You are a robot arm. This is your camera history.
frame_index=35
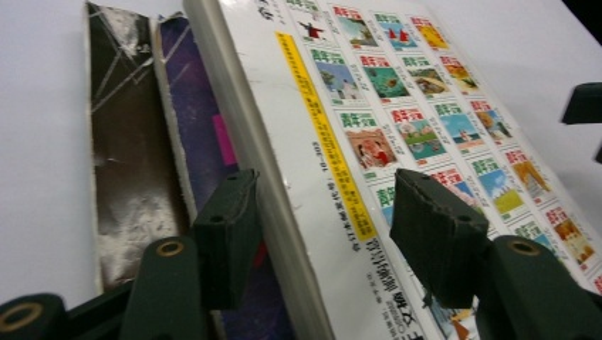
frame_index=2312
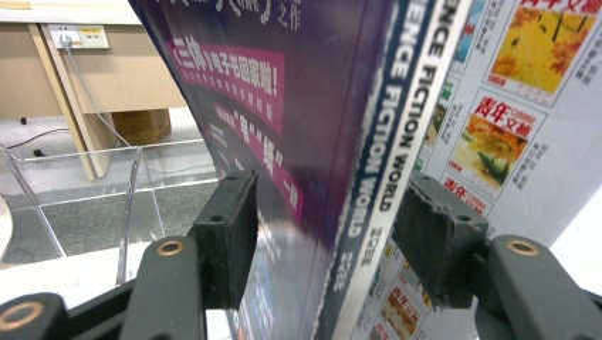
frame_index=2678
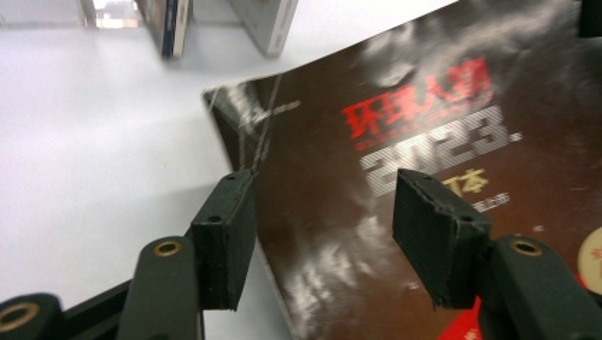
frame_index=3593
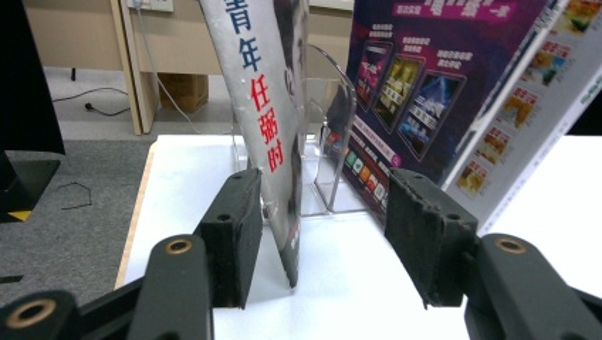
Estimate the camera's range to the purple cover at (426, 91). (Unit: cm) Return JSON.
{"answer_cm": 24.7}
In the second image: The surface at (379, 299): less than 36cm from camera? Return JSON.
{"answer": true}
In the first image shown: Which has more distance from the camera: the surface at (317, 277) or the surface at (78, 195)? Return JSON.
{"answer": "surface at (78, 195)"}
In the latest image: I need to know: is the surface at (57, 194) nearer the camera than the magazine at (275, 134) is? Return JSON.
{"answer": false}
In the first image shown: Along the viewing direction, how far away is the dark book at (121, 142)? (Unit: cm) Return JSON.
{"answer_cm": 12.8}
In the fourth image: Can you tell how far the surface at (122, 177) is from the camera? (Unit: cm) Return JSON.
{"answer_cm": 128.8}
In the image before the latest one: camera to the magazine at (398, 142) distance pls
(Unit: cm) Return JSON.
{"answer_cm": 16.4}
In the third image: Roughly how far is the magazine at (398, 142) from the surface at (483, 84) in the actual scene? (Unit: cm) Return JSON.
{"answer_cm": 5.8}
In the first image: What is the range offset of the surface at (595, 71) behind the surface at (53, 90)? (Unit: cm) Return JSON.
{"answer_cm": 30.7}
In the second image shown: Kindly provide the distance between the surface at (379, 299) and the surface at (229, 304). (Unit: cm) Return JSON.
{"answer_cm": 13.7}
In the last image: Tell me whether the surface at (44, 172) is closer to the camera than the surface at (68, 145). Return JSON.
{"answer": true}
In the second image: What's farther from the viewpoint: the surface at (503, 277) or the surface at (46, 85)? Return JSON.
{"answer": "surface at (46, 85)"}
